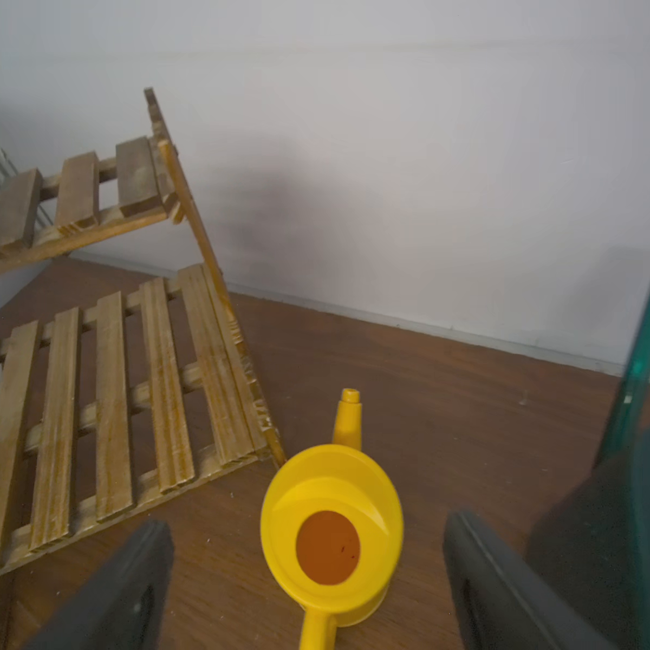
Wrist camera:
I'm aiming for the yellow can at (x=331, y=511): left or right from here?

Right

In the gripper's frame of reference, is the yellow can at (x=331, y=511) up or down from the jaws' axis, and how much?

0.123 m down

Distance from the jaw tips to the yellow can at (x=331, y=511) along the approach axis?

0.104 m

